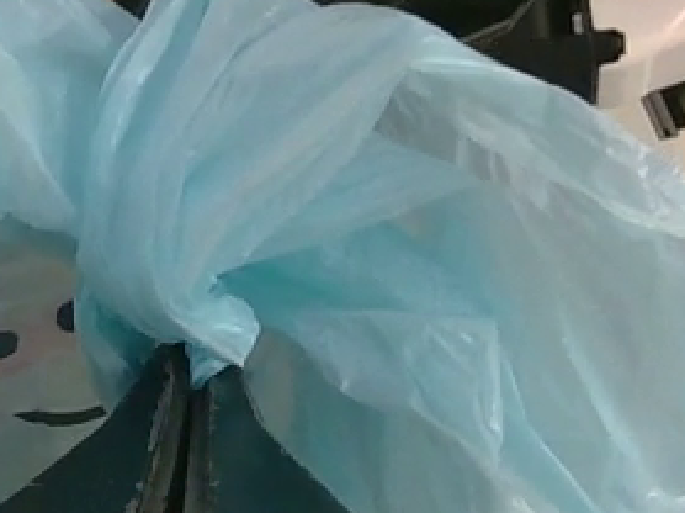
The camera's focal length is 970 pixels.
The distance from the camera to pixel column 190, row 334 exceeds that to pixel column 245, row 447 by 0.02 m.
The distance from the camera to pixel column 87, row 442 is 0.10 m.
Seen from the camera, of pixel column 193, row 388 and pixel column 629, row 43 the further one is pixel column 629, row 43.
Pixel column 604, row 23 sits 0.40 m from the camera.
In camera coordinates, pixel column 144, row 124 has a depth of 0.12 m.
distance from pixel column 190, row 334 to pixel column 144, row 124 is roughly 0.03 m
